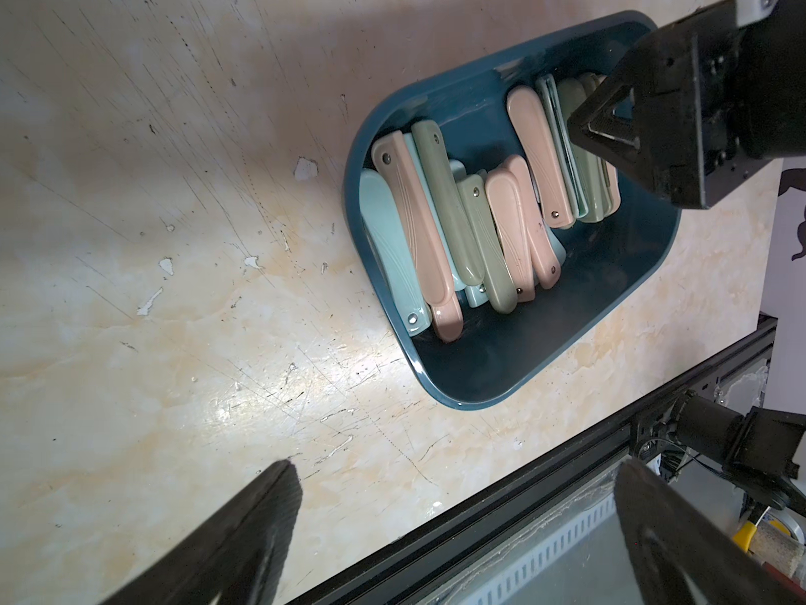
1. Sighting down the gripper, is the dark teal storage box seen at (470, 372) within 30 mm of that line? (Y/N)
N
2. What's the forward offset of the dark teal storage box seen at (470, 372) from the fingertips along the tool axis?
0.108 m
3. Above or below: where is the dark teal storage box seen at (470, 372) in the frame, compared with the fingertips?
above
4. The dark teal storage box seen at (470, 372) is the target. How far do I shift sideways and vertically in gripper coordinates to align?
right by 0.013 m, then down by 0.050 m
